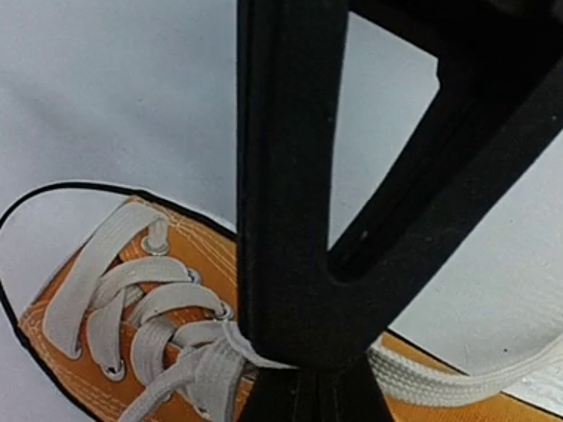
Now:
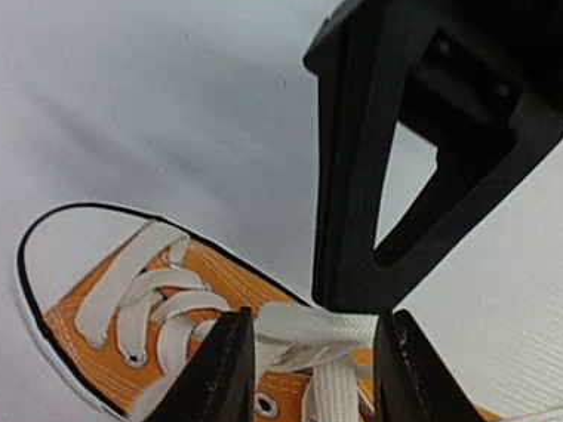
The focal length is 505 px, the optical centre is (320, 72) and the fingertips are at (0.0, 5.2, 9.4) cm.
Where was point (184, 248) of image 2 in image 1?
[165, 230]
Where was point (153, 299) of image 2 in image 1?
[127, 298]
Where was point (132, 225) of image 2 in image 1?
[108, 206]
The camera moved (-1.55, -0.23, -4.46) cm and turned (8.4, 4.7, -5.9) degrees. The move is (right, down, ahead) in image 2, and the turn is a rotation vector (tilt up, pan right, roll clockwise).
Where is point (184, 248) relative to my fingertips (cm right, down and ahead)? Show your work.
In image 1: (165, 230)
Lens distortion: noticeable, but triangulation still works here
Corrected for the turn = (165, 230) rotated by (-8.4, -4.7, 5.9) degrees = (87, 301)
Shift in x = 87 − 184 = -97 px
Pixels from centre = 87 − 320 = -233 px
Depth = (focal length × move right − pixels from centre × move ahead) ÷ shift = (505 × (-1.55) − (-233) × (-4.46)) ÷ (-97) = (-782.75 − 1039.18) ÷ (-97) = -1821.93 ÷ (-97) = 18.8 cm
Right of the camera ≈ -5.4 cm
Down from the camera ≈ 7.0 cm
Offset = (right, down, depth) − fingertips = (-5.4, 7.0, 18.8) − (0.0, 5.2, 9.4) = (-5.4, 1.8, 9.4) cm
Between the fingers? no
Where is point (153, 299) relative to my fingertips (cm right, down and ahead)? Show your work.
In image 1: (127, 298)
Lens distortion: noticeable, but triangulation still works here
Corrected for the turn = (127, 298) rotated by (-8.4, -4.7, 5.9) degrees = (30, 378)
Shift in x = 30 − 153 = -123 px
Pixels from centre = 30 − 320 = -290 px
Depth = (focal length × move right − pixels from centre × move ahead) ÷ shift = (505 × (-1.55) − (-290) × (-4.46)) ÷ (-123) = (-782.75 − 1293.4) ÷ (-123) = -2076.15 ÷ (-123) = 16.9 cm
Right of the camera ≈ -6.2 cm
Down from the camera ≈ 8.6 cm
Offset = (right, down, depth) − fingertips = (-6.2, 8.6, 16.9) − (0.0, 5.2, 9.4) = (-6.2, 3.4, 7.5) cm
Between the fingers? no
